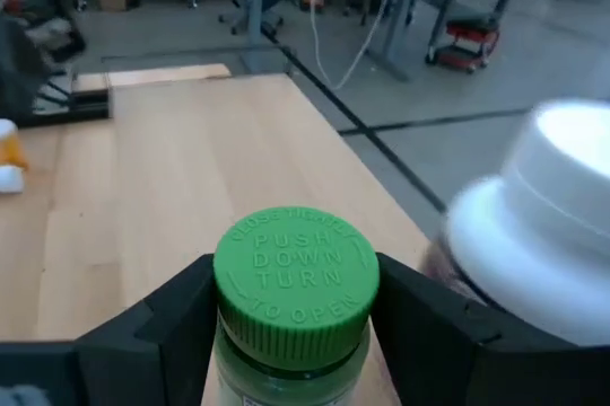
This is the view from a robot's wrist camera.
the green cap seen at (294, 263) width, estimated - 4.1 cm
the green cap seen at (294, 263) distance from viewpoint - 9.7 cm
depth of the white cap seen at (558, 173) - 10.3 cm
